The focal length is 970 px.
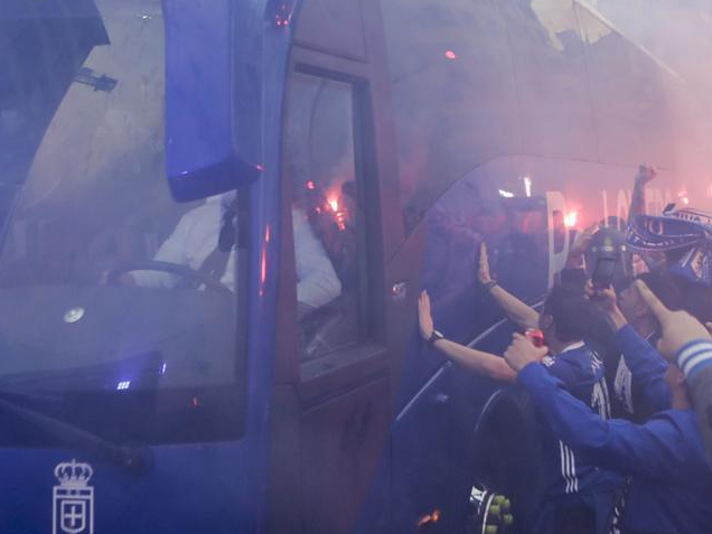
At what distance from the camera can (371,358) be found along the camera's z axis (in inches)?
135

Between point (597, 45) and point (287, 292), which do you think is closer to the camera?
point (287, 292)

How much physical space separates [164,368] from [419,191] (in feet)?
4.81

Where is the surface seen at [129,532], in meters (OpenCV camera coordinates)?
(-0.65, 0.76, 2.87)

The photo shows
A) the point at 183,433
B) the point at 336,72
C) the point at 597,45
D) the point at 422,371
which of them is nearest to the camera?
the point at 183,433

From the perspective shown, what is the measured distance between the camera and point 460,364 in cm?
417

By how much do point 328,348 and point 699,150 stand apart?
455 inches

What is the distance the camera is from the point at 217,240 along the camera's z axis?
3.05 metres

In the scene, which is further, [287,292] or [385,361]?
[385,361]

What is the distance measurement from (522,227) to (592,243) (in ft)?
1.42

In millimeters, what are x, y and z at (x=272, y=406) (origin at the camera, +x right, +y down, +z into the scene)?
(-243, 412, 2889)

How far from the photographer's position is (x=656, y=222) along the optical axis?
5506 millimetres

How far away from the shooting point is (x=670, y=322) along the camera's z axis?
2700 mm

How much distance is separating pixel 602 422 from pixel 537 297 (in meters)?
2.42

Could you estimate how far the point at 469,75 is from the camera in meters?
4.79

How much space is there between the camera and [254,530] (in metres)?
2.83

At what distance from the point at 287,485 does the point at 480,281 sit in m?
2.23

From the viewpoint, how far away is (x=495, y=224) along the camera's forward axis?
505cm

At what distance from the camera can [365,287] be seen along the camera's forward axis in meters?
3.52

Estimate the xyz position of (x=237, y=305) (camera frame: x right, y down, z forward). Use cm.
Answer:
(-35, 11, 294)

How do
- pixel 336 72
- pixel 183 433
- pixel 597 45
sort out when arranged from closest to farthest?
pixel 183 433 < pixel 336 72 < pixel 597 45

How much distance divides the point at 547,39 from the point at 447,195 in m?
2.49
